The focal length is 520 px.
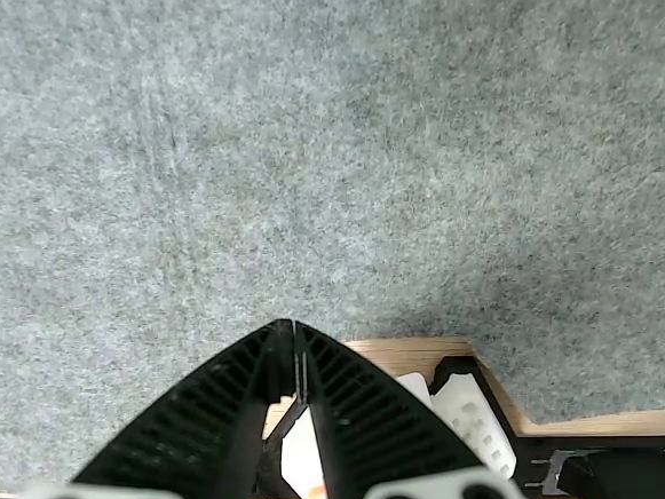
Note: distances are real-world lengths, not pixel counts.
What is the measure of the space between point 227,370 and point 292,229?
97 mm

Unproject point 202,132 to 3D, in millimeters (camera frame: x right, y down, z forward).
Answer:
(-47, -42, 184)

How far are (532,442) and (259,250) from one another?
16.2 centimetres

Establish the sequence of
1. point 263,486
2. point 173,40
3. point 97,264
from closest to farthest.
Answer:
point 173,40 → point 97,264 → point 263,486

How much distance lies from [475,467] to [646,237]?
164 mm

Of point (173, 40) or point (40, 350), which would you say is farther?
point (40, 350)

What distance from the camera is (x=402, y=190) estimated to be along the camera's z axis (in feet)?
0.644

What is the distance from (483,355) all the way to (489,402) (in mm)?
20

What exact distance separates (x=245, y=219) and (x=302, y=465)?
112 millimetres

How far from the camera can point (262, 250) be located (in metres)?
0.205

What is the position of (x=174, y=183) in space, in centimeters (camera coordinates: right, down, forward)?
(-5.9, -2.5, 19.2)

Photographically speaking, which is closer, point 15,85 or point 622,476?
point 15,85

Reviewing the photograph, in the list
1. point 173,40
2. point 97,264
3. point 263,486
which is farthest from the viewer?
point 263,486

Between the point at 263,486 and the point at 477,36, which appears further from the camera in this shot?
the point at 263,486

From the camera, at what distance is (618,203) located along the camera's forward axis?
0.200 m

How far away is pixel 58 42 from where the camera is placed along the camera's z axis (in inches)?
6.69

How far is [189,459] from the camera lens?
0.274 ft

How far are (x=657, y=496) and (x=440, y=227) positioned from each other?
161mm

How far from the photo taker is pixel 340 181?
0.194 metres

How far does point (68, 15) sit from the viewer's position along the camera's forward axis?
0.166 metres

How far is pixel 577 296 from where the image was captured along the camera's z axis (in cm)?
21.8

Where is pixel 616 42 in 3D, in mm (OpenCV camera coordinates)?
(93, -68, 175)

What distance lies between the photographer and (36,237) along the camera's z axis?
201 mm
